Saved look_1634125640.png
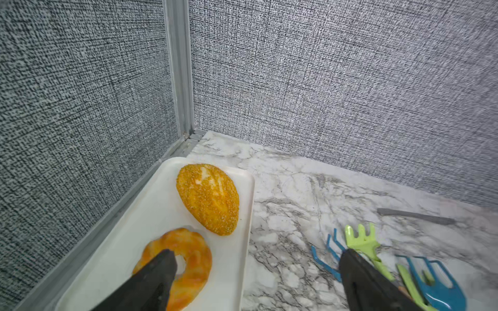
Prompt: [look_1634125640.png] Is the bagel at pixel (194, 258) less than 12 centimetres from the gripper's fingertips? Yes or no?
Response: no

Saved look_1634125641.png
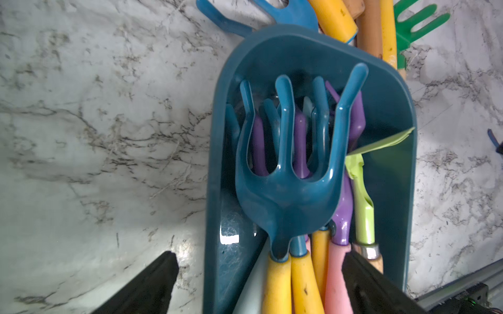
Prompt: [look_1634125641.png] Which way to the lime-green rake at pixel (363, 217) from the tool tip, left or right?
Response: right

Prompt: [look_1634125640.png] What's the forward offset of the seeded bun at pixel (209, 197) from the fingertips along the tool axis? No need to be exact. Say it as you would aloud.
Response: eighteen centimetres

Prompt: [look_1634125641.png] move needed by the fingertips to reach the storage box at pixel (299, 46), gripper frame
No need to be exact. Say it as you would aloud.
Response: two centimetres to the right, ten centimetres up, six centimetres forward

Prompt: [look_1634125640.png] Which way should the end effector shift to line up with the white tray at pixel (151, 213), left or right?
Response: left

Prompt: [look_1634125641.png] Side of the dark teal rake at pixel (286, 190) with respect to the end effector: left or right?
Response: right

